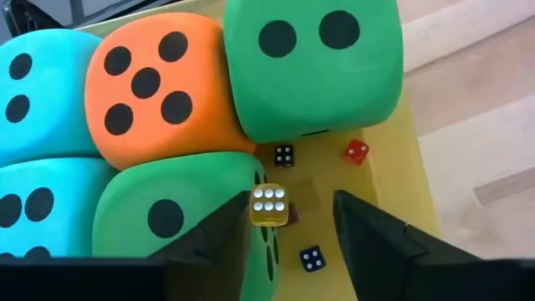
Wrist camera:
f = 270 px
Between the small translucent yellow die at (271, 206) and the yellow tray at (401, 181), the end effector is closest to the small translucent yellow die.
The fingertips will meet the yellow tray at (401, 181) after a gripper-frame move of 3.2 inches to the right, 1.0 inches down and 2.8 inches forward.
